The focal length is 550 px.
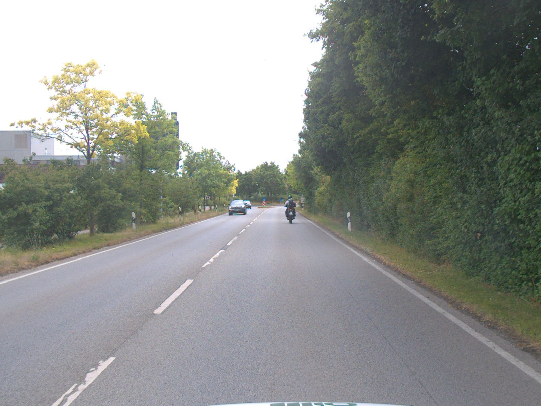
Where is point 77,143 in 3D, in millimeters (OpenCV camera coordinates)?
(-8120, -2395, 23254)

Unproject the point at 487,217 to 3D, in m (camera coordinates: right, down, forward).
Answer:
(3.84, 0.25, 9.58)

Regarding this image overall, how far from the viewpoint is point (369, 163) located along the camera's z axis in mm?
21553

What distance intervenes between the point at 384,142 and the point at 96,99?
37.8 ft

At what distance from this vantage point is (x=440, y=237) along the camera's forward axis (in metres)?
12.6

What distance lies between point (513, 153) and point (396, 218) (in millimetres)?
9797

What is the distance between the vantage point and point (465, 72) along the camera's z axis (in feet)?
29.8

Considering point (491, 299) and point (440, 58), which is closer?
point (491, 299)

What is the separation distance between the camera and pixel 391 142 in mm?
18605

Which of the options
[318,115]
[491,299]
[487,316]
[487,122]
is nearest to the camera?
[487,316]

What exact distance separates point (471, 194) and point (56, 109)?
17869 mm

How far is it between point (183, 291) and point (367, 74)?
5800mm

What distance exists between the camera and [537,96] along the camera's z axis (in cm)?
646

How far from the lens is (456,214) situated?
1104 cm

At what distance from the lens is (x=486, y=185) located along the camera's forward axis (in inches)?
372

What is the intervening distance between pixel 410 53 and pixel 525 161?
2.80m

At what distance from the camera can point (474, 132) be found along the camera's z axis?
29.5ft

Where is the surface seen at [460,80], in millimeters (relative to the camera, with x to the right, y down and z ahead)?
(3243, -1985, 9207)

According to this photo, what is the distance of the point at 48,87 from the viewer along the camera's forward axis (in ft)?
77.9

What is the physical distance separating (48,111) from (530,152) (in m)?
19.9

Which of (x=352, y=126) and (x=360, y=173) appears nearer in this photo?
(x=352, y=126)

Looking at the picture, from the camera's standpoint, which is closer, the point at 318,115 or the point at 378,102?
the point at 378,102

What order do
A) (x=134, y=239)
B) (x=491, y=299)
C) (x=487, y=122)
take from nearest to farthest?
1. (x=491, y=299)
2. (x=487, y=122)
3. (x=134, y=239)
